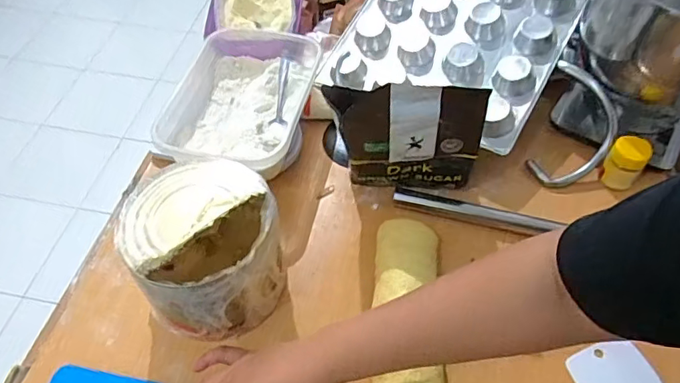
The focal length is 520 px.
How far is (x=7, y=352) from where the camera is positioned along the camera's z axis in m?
1.278

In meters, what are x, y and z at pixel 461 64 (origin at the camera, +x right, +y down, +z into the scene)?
(0.164, -0.171, 0.706)

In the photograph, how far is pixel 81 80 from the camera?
6.219 ft

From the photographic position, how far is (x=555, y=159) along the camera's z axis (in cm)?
70.6

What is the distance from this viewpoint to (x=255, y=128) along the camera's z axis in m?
0.695

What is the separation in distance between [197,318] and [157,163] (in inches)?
10.82

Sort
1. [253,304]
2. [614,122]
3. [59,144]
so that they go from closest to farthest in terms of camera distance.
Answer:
[253,304] → [614,122] → [59,144]

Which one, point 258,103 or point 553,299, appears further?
point 258,103

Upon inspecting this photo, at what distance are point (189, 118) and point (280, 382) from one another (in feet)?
1.385

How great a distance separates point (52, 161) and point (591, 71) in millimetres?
1560

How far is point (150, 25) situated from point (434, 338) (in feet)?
6.298

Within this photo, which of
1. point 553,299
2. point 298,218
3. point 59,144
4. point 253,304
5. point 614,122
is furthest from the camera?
point 59,144

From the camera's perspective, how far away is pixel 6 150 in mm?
1611

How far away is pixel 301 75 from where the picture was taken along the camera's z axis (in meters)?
0.729

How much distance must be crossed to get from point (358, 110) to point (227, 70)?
287 millimetres

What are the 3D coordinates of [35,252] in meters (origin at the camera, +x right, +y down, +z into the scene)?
(-0.841, 0.167, 1.440)

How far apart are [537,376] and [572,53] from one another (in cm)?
51.8

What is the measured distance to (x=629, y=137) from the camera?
65.7cm

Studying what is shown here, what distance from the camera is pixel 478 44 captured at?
742 millimetres

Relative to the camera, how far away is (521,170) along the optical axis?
704mm

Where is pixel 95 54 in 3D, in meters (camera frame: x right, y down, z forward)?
(-0.905, -0.506, 1.931)

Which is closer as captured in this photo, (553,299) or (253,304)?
(553,299)
